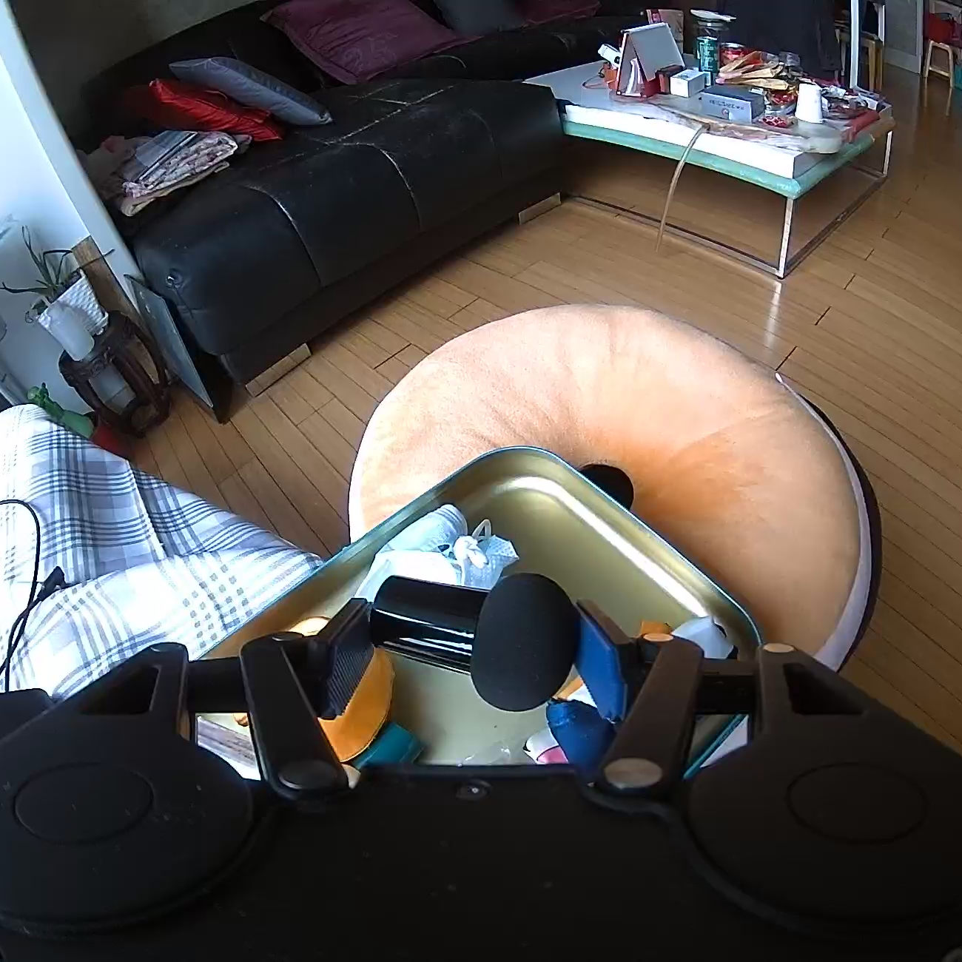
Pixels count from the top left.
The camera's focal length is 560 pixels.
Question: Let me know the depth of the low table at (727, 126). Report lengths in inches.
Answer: 33 in

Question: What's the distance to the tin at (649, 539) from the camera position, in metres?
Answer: 0.27 m

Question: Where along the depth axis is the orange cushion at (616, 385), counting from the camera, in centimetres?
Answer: 38 cm

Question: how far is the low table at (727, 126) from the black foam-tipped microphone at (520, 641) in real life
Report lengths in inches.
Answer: 45 in

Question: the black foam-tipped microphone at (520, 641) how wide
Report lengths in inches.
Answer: 1 in

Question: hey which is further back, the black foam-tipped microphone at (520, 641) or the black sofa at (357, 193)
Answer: The black sofa

